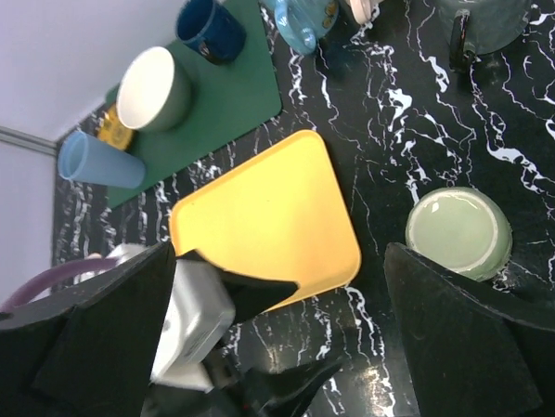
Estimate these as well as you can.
### Suppose a toss meant for the handle at (x=301, y=38) hit the dark grey mug at (x=484, y=12) instead. Did it go wide to the right or left of the target, as seen by the camera?
right

### If a pointer landed on the dark grey mug at (x=484, y=12) when it was meant for the handle at (x=301, y=38), which direction would correct it, right or left?
left

